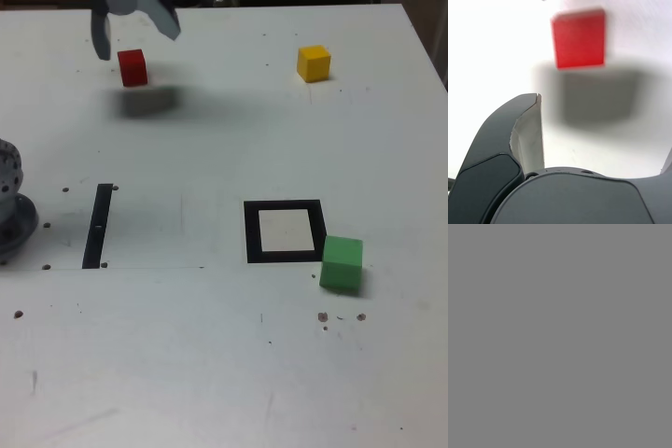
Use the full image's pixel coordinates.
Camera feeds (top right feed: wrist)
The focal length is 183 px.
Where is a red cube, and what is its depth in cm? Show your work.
Pixel: (578, 38)
Opposite edges: (553, 41), (604, 37)
Size in the image = √((604 − 553)² + (41 − 37)²) = 51 px
Physical size ≈ 3.9 cm
Depth = focal length × physical size / size in the image = 183 × 3.9 / 51 = 14.0 cm
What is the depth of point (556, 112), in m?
0.233
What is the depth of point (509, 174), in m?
0.066
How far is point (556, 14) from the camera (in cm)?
17.0
